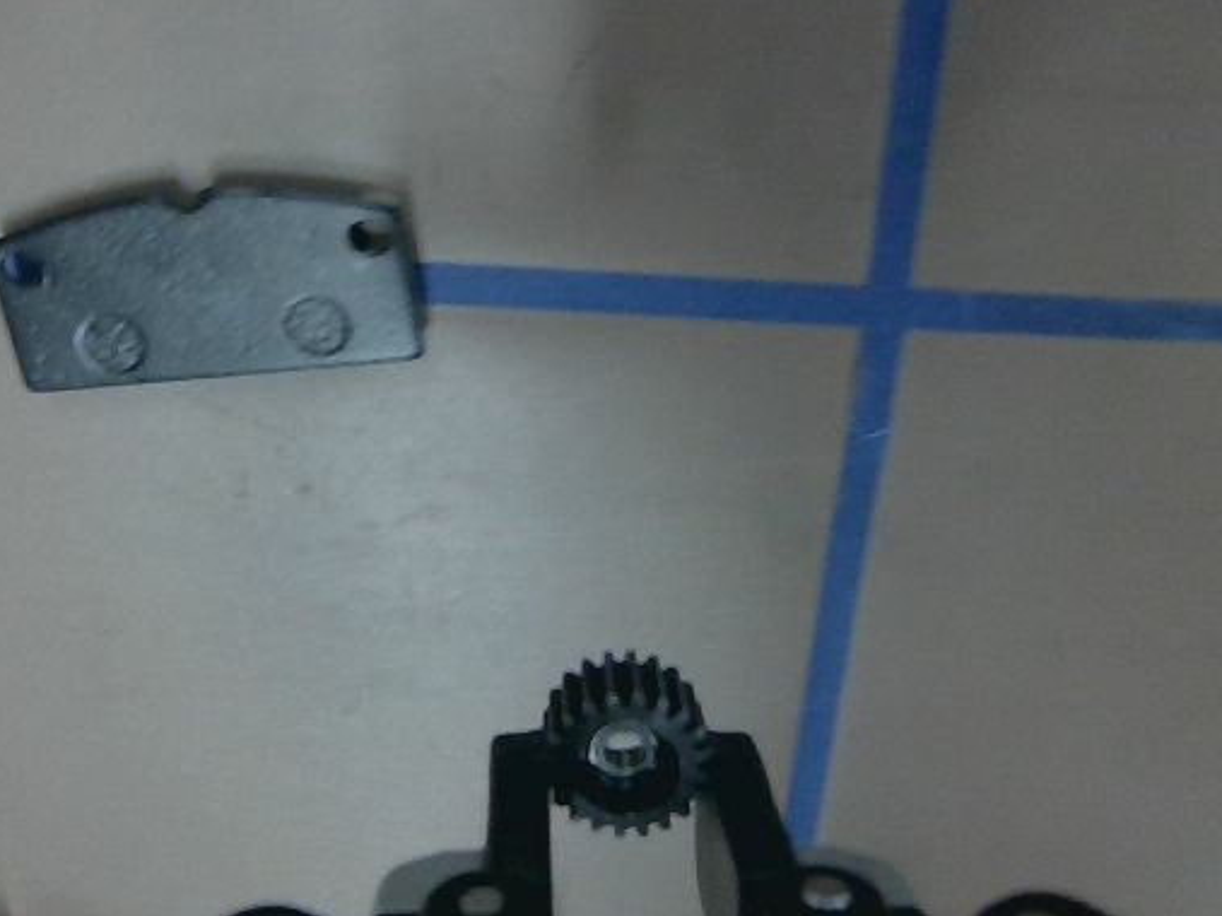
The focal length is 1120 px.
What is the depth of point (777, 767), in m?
0.30
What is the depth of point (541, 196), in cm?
24.1
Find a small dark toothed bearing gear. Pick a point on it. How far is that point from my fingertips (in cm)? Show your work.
Where the fingertips would meet: pixel (621, 803), depth ≈ 16.0 cm
Small dark toothed bearing gear: pixel (620, 721), depth ≈ 14.7 cm
Forward = object depth − fingertip depth = 14.7 − 16.0 = -1.3 cm
Right of the fingertips ≈ -0.1 cm
Down from the fingertips ≈ -1.5 cm
Straight-line distance = √(forward² + right² + down²) = √((-1.3)² + (-0.1)² + (-1.5)²) = 2.0 cm
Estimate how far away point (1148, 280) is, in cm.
25.0
